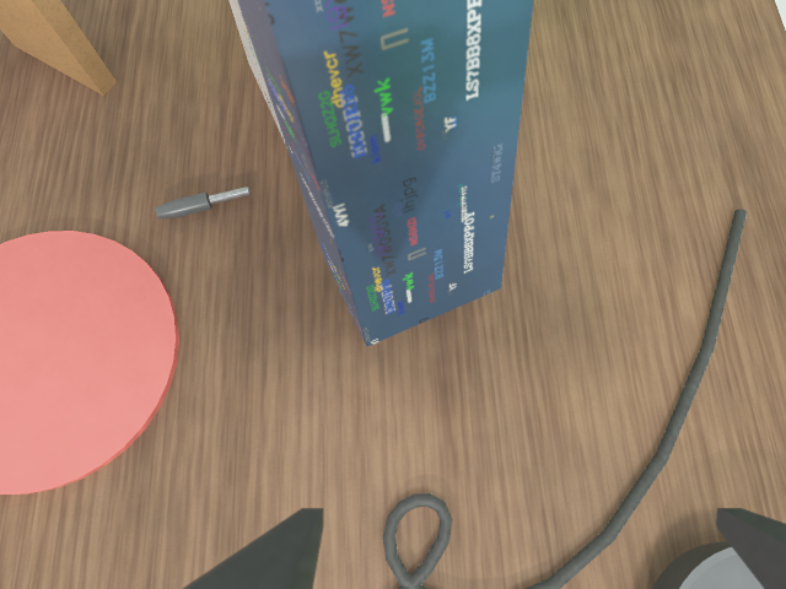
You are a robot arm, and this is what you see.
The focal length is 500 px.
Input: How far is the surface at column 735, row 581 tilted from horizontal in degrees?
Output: 0°
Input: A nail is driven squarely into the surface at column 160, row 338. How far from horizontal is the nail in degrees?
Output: 90°
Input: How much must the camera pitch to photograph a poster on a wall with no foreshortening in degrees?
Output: 72°
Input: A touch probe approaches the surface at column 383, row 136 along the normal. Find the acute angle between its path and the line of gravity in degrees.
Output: 69°
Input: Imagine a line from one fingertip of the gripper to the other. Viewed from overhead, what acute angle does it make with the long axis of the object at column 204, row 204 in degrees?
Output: 17°
